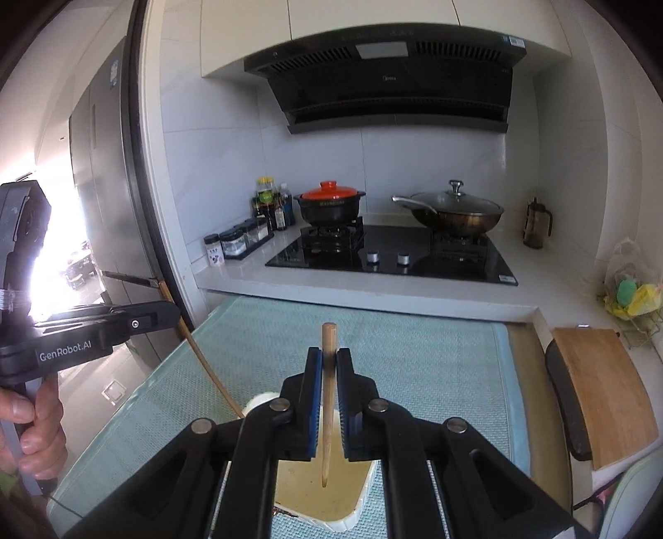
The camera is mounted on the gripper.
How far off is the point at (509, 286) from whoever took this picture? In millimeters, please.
Approximately 542 millimeters.
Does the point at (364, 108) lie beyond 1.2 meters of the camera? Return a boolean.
False
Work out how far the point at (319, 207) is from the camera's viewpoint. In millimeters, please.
Around 787 millimeters.
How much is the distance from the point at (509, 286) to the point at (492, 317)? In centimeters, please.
The distance is about 11.7 centimeters.
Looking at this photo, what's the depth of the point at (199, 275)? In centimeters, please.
Looks like 79.7 centimeters.
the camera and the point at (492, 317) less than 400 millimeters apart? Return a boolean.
False
